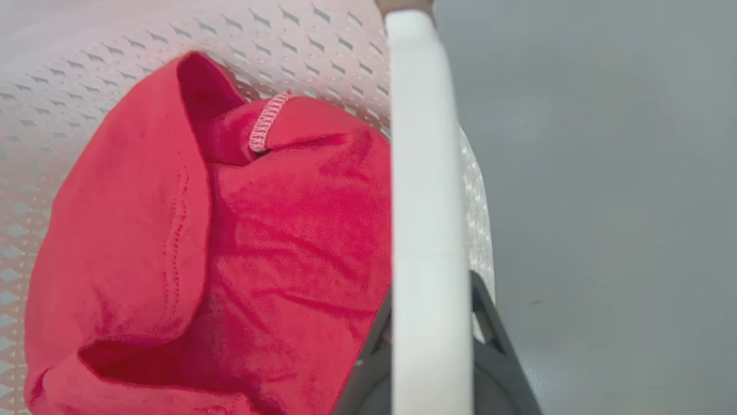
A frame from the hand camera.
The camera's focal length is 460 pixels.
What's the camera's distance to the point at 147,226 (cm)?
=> 17.4 cm
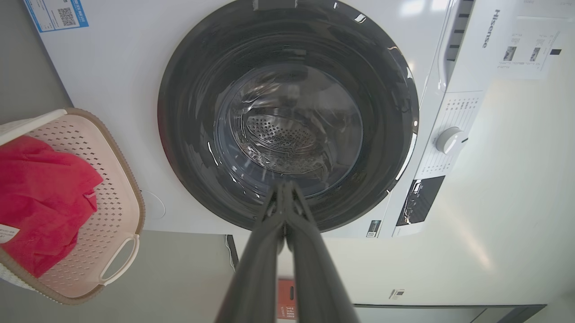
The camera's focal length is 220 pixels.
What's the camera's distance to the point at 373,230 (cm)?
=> 56.8 cm
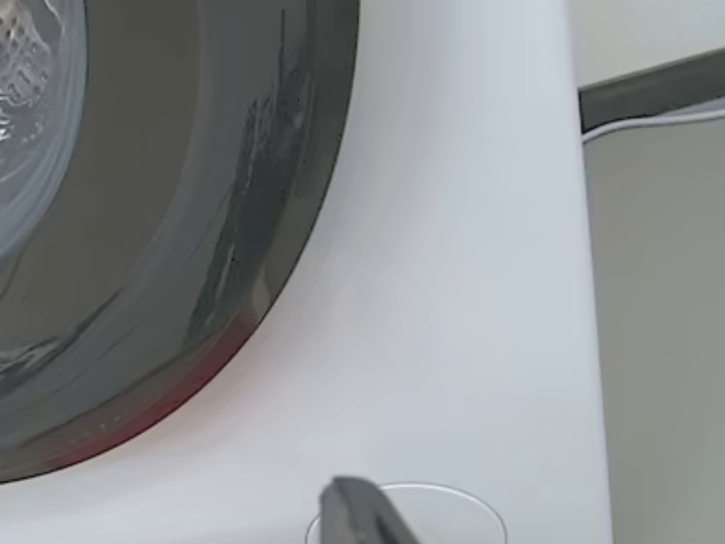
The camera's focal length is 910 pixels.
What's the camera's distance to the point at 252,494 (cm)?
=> 48.5 cm
